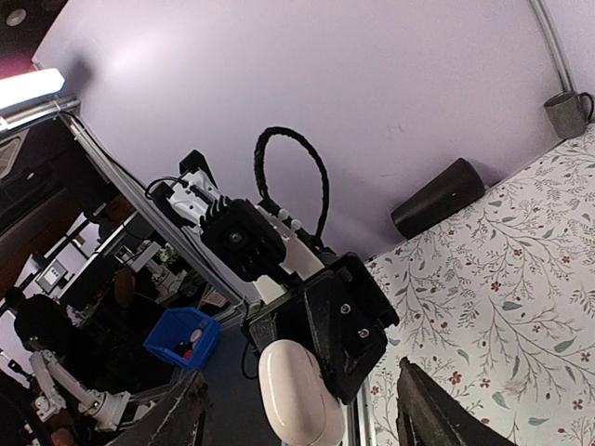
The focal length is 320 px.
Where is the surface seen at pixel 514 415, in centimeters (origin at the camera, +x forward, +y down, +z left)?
(27.0, 23.4, -26.0)

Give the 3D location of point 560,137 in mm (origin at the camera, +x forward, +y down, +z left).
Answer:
(546, -197, -610)

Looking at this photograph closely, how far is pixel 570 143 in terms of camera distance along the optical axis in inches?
20.10

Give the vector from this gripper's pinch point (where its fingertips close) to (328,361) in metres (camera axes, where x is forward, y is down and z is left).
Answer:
(0.047, 0.014, -0.013)

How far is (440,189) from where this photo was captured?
619 mm

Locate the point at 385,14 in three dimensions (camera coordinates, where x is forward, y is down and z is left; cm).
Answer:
(51.3, -40.5, -16.9)

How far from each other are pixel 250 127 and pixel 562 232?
0.634m

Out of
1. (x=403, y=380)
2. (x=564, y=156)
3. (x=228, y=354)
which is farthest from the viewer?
(x=228, y=354)

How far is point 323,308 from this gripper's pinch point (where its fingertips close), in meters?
0.080

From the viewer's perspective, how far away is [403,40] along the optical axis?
0.536 meters

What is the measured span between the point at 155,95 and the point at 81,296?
1.946ft

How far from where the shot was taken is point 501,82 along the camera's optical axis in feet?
1.810

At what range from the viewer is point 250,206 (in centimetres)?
18.9

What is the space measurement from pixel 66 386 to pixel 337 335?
1.039 m

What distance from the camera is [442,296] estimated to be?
1.622 ft

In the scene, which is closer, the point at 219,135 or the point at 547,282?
the point at 547,282

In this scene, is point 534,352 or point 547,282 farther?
point 547,282

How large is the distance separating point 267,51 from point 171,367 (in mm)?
925

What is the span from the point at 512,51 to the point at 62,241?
440.6 centimetres

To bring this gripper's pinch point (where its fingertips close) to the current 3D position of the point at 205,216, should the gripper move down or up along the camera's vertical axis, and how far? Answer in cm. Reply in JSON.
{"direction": "up", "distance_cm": 5.5}

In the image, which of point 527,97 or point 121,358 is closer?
point 527,97

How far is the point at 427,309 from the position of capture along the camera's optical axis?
0.496 m

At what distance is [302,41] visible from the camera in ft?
1.817

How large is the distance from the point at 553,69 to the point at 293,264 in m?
0.770

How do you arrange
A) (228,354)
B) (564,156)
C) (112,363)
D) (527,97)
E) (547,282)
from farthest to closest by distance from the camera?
1. (112,363)
2. (228,354)
3. (527,97)
4. (564,156)
5. (547,282)

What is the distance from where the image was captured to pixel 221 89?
0.610 m

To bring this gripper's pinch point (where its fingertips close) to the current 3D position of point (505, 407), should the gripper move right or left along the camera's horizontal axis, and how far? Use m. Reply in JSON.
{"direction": "right", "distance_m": 0.254}
